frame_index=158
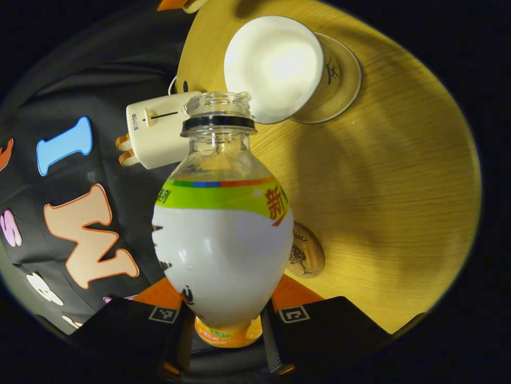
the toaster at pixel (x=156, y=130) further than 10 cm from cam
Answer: Yes.
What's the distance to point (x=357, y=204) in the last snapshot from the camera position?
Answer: The picture puts point (x=357, y=204) in the last snapshot at a depth of 13.8 cm.
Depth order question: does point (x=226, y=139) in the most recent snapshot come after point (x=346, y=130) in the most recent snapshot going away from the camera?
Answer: No.
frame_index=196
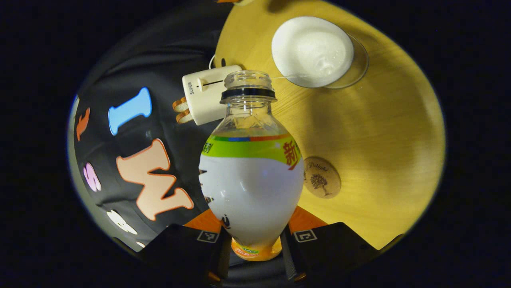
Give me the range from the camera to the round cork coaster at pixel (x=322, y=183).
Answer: The range from the camera to the round cork coaster at pixel (x=322, y=183) is 22.2 cm.
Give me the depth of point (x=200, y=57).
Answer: The z-distance from the camera to point (x=200, y=57) is 51.2 cm.
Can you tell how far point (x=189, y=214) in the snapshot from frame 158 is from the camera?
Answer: The distance between the lens and point (x=189, y=214) in the snapshot from frame 158 is 6.0 cm.
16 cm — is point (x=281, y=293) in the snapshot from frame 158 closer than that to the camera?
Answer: Yes.
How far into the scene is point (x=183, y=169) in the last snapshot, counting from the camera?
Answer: Seen from the camera, point (x=183, y=169) in the last snapshot lies at a depth of 50.1 cm.
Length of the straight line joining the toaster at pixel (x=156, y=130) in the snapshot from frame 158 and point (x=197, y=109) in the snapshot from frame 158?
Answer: A string stretched from the toaster at pixel (x=156, y=130) in the snapshot from frame 158 to point (x=197, y=109) in the snapshot from frame 158 would measure 26.2 cm.
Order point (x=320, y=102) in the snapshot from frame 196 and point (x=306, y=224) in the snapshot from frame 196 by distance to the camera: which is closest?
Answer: Looking at point (x=320, y=102) in the snapshot from frame 196 and point (x=306, y=224) in the snapshot from frame 196, what sits nearer the lens is point (x=306, y=224) in the snapshot from frame 196.
